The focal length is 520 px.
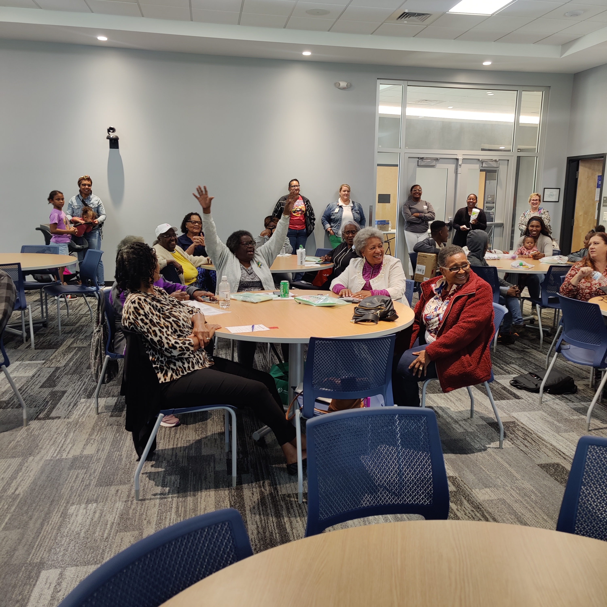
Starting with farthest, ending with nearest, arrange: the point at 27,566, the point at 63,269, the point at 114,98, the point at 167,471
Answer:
1. the point at 114,98
2. the point at 63,269
3. the point at 167,471
4. the point at 27,566

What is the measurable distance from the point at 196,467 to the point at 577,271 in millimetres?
3559

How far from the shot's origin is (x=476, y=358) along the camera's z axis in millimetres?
3164

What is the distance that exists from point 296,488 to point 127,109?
7786mm

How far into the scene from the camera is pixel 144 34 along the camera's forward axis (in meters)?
7.80

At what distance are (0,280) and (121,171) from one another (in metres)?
6.02

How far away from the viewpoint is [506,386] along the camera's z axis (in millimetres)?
4562

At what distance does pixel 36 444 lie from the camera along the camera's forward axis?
3.40 metres

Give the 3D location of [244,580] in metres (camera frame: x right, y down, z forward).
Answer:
(-0.12, 0.56, 1.04)

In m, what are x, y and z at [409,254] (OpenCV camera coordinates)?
(1.91, -0.89, 9.37)

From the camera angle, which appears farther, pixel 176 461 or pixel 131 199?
pixel 131 199

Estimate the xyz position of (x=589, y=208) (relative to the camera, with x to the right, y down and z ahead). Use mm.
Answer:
(5511, -1827, 10016)

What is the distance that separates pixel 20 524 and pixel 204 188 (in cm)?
298

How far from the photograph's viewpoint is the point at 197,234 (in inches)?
258

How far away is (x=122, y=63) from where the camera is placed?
338 inches

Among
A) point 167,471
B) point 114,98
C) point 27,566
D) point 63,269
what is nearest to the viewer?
point 27,566

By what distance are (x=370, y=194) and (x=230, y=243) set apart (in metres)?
5.86

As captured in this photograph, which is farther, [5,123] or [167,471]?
[5,123]

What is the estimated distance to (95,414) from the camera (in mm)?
3881

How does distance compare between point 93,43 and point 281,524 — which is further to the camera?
point 93,43

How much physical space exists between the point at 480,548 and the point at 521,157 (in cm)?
1064

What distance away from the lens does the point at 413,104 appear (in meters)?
9.89

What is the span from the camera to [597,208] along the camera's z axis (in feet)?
31.4
